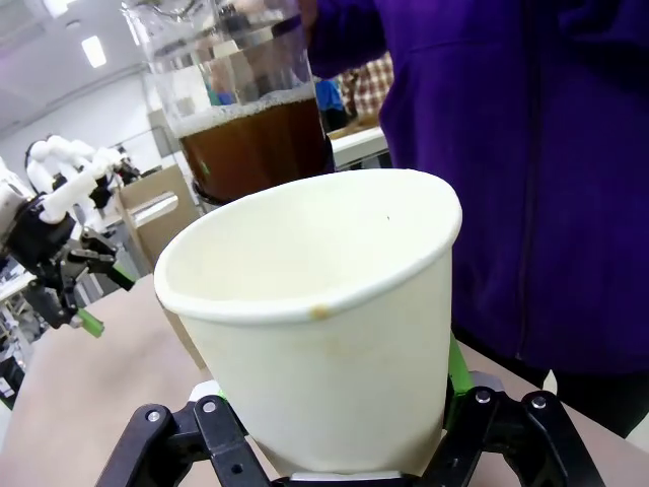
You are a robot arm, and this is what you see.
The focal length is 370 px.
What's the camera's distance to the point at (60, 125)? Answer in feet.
Maybe 15 ft.
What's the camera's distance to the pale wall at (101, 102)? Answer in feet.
The depth is 16 ft.
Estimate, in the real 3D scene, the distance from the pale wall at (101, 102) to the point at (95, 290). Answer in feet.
14 ft or so.
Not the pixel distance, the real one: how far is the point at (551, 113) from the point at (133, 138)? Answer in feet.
Approximately 20 ft.
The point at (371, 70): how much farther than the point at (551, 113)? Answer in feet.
Something like 6 ft.
